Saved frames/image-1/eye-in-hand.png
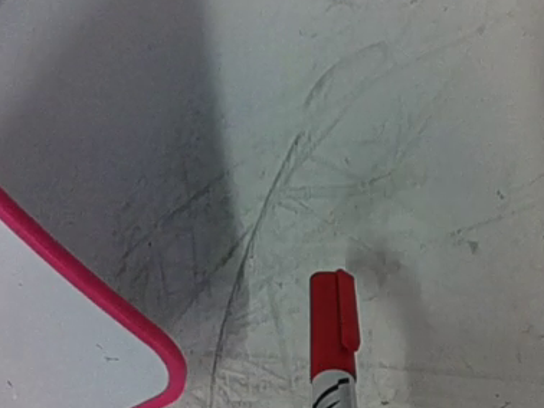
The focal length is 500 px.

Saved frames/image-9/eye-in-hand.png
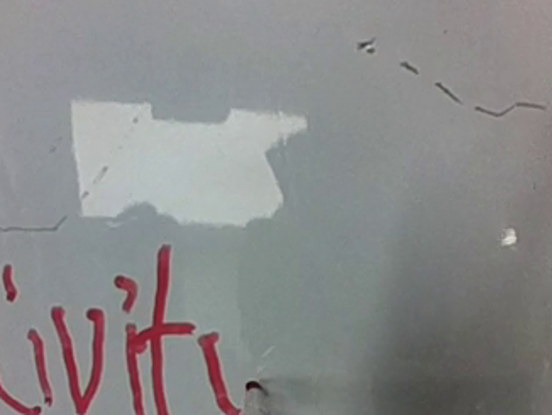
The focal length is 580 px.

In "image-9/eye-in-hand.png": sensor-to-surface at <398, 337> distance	13cm
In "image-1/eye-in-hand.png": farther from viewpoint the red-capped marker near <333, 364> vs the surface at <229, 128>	the surface at <229, 128>
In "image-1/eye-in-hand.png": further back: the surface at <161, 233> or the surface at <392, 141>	the surface at <161, 233>
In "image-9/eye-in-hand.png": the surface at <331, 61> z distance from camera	13cm
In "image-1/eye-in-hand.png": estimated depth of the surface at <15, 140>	40cm
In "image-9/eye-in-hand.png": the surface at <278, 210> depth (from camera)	13cm
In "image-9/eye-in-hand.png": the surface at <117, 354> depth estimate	14cm
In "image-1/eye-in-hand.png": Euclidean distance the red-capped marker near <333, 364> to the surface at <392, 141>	9cm
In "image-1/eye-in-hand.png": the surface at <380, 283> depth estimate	16cm
